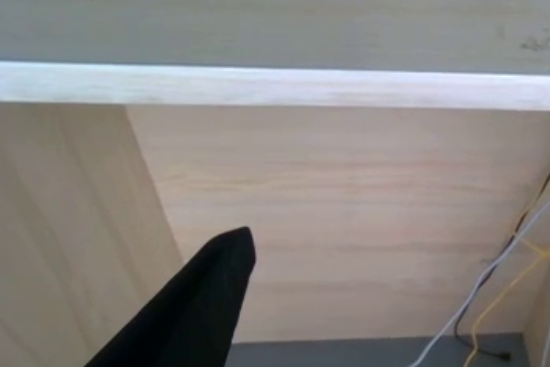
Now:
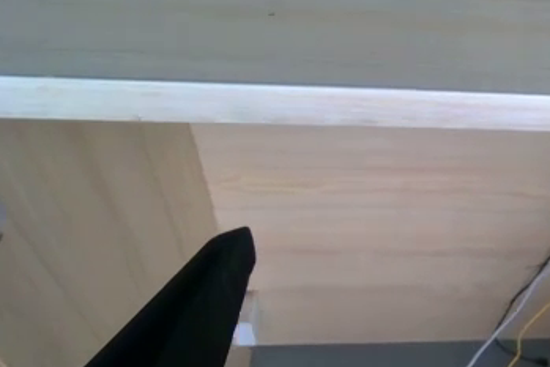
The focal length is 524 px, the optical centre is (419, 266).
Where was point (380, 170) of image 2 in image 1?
[324, 165]
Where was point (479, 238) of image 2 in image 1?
[431, 232]
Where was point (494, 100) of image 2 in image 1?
[278, 71]
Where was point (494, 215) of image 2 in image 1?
[442, 208]
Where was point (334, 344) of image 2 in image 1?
[297, 340]
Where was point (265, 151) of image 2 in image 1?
[207, 148]
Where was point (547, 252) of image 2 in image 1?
[500, 246]
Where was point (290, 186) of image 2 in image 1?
[236, 182]
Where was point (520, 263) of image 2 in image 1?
[475, 257]
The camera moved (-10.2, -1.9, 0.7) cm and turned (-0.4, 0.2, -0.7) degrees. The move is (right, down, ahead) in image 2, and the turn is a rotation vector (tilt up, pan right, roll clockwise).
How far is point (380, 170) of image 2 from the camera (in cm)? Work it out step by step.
In image 1: (324, 165)
Lens distortion: small
Without the rotation = (324, 165) rotated by (0.4, -0.2, 0.7) degrees = (323, 160)
Parallax in x = 323 - 380 = -57 px
Pixels from centre = 323 - 419 = -96 px
Depth = (focal length · move right - pixels from centre · move ahead) / parallax = (524 · (-10.2) - (-96) · 0.7) / (-57) = (-5344.8 - (-67.2)) / (-57) = -5277.6 / (-57) = 92.6 cm
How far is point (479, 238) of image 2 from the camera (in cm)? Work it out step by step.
In image 1: (431, 232)
Lens distortion: small
Without the rotation = (431, 232) rotated by (0.4, -0.2, 0.7) degrees = (430, 228)
Parallax in x = 430 - 479 = -49 px
Pixels from centre = 430 - 419 = 11 px
Depth = (focal length · move right - pixels from centre · move ahead) / parallax = (524 · (-10.2) - 11 · 0.7) / (-49) = (-5344.8 - 7.7) / (-49) = -5352.5 / (-49) = 109.2 cm
